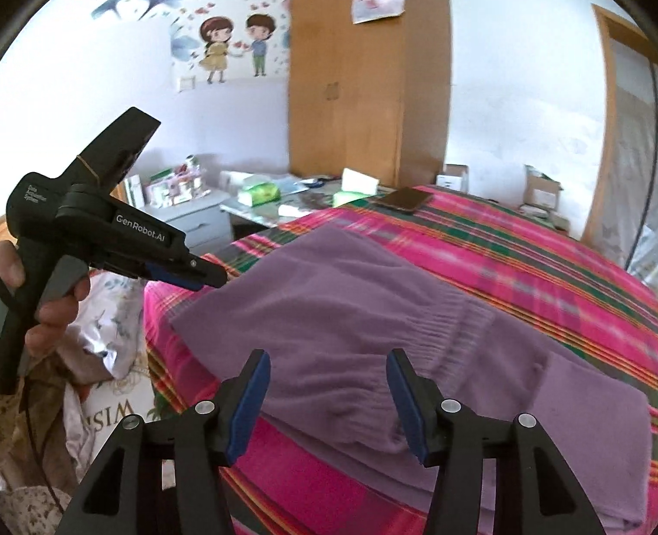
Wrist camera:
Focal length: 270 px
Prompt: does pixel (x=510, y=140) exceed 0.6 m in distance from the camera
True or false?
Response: true

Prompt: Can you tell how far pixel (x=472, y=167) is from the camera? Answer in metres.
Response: 1.395

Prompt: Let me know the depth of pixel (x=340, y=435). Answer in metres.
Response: 0.135

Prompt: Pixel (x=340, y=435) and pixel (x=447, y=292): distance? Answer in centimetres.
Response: 16.2

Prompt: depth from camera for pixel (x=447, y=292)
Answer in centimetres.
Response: 23.2

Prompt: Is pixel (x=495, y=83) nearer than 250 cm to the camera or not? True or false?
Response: true

